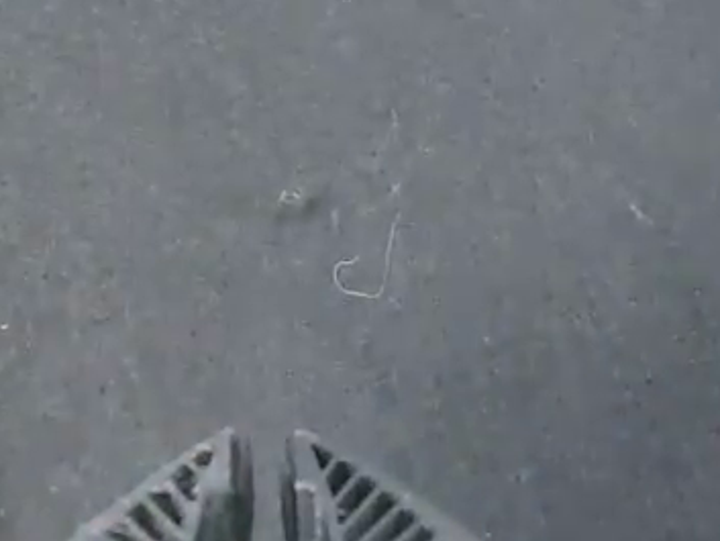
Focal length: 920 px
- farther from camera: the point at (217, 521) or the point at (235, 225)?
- The point at (235, 225).
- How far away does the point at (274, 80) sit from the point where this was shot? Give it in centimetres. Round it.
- 20 cm.
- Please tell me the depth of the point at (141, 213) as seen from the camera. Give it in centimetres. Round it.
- 19 cm.
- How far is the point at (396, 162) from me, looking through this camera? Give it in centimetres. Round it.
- 19 cm.
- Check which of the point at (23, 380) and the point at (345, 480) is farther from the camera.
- The point at (23, 380).
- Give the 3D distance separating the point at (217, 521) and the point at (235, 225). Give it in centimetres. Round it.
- 9 cm.
